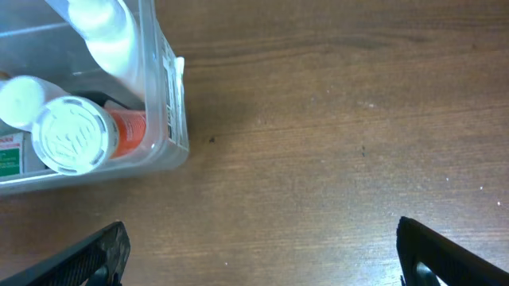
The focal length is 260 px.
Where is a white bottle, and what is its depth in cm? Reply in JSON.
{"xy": [101, 19], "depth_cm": 14.5}
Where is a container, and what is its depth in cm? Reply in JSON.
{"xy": [60, 63], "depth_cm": 25.3}
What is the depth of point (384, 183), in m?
0.23
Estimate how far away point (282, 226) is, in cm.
22.9
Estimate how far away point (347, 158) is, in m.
0.24
